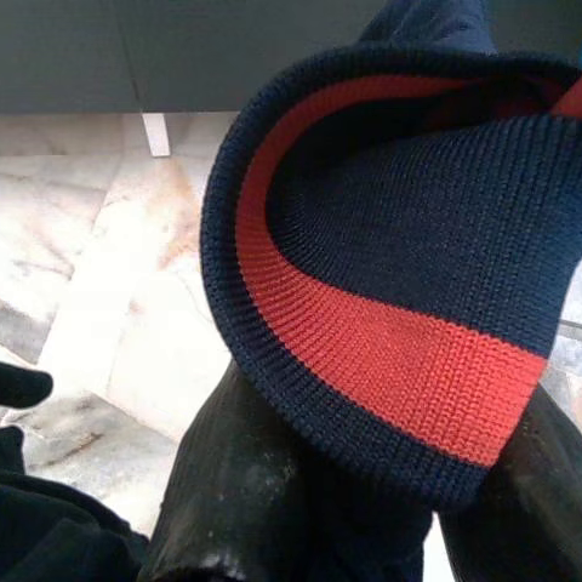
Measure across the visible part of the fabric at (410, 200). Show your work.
Actual size ≈ 5.4 cm
Edges: (296, 430), (483, 56)
Size in the image = √((483 - 296)² + (430 - 56)²) = 418 px
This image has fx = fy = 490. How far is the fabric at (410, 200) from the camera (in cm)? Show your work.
Depth = focal length × actual size / size in the image = 490 × 5.4 / 418 = 6.3 cm
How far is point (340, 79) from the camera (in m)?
0.06
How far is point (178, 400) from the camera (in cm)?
73.7
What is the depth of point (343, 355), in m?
0.06
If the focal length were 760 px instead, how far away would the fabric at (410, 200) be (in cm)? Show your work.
Depth = focal length × actual size / size in the image = 760 × 5.4 / 418 = 9.8 cm
